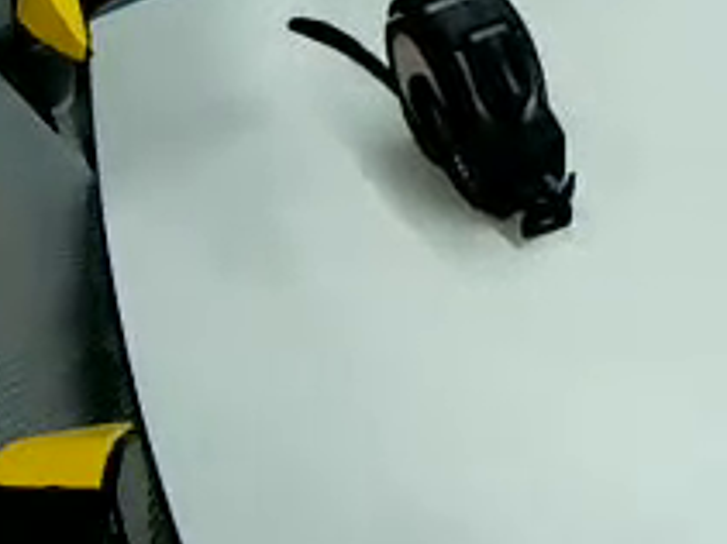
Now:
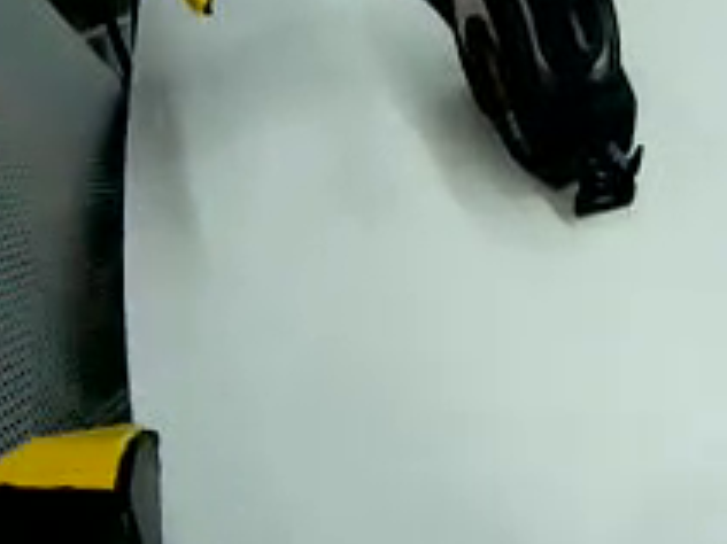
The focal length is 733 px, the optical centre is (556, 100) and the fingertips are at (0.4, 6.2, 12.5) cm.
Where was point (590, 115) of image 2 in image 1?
[526, 151]
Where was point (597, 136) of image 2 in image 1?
[533, 168]
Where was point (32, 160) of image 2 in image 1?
[19, 239]
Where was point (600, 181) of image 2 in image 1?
[541, 207]
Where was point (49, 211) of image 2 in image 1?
[43, 289]
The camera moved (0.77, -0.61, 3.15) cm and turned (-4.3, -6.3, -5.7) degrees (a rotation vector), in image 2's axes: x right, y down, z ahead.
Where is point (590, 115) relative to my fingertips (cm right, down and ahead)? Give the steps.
Same point in image 1: (526, 151)
Lens distortion: small
Corrected for the turn = (526, 151) rotated by (4.3, 6.3, 5.7) degrees = (604, 97)
Shift in y = 97 - 115 = -18 px
Pixels from centre = 97 - 100 = -3 px
Depth = (focal length · move down - pixels from centre · move ahead) / shift = (733 · (-0.61) - (-3) · 3.15) / (-18) = (-447.13 - (-9.45)) / (-18) = -437.68 / (-18) = 24.3 cm
Right of the camera = (x - centre x) · depth / focal length = (590 - 556) · 24.3 / 733 = 1.1 cm
Down from the camera = (y - centre y) · depth / focal length = (115 - 100) · 24.3 / 733 = 0.5 cm
From the fingertips = (right, down, depth) - fingertips = (1.1, 0.5, 24.3) - (0.4, 6.2, 12.5) = (0.7, -5.7, 11.8) cm
Between the fingers? no
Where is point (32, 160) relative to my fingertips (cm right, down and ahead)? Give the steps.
Same point in image 1: (19, 239)
Lens distortion: too large to triangulate
Estimated depth ≈ 24.3 cm
Right of the camera ≈ -21.4 cm
Down from the camera ≈ 2.4 cm
From the fingertips = (right, down, depth) - fingertips = (-21.4, 2.4, 24.3) - (0.4, 6.2, 12.5) = (-21.8, -3.8, 11.8) cm
Between the fingers? no
